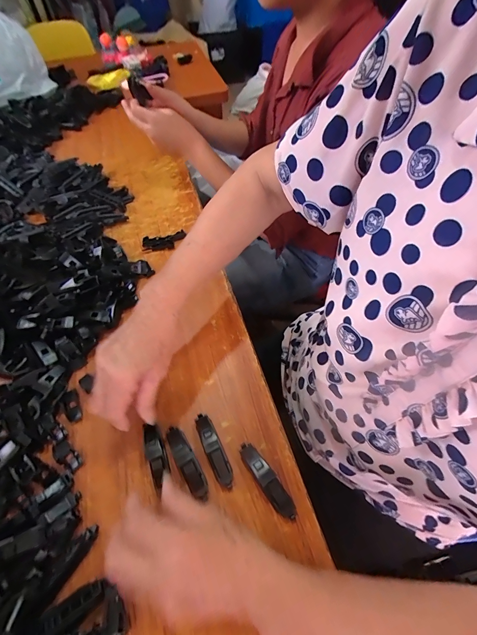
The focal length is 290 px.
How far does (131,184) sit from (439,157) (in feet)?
1.890

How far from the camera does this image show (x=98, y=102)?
2.644ft

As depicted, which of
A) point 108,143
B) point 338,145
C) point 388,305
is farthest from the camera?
point 108,143

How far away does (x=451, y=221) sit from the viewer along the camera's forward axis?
17.4 centimetres

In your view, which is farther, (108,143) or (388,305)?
(108,143)

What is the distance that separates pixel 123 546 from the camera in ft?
0.768

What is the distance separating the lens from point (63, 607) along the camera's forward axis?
247 millimetres

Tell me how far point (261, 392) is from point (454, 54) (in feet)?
1.082

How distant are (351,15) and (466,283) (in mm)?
521

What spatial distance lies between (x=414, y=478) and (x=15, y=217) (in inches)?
28.07

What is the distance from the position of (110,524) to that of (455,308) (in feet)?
1.151

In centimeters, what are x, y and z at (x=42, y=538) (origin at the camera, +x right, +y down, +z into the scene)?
(-17.8, 20.1, 26.6)

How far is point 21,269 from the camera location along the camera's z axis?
0.424 metres

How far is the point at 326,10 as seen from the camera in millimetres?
446

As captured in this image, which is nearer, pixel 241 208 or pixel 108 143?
pixel 241 208

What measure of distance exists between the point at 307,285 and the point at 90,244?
0.489 meters

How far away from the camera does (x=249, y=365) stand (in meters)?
0.387

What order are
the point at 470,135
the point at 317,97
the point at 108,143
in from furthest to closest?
1. the point at 108,143
2. the point at 317,97
3. the point at 470,135

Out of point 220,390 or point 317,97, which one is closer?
point 220,390

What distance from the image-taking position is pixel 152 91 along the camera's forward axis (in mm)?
574

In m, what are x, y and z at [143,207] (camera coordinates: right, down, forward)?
(-0.188, -0.218, 0.579)

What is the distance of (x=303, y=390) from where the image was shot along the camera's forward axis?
0.399 metres

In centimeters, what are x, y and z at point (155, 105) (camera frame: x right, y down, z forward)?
(-16.9, -43.4, 59.7)
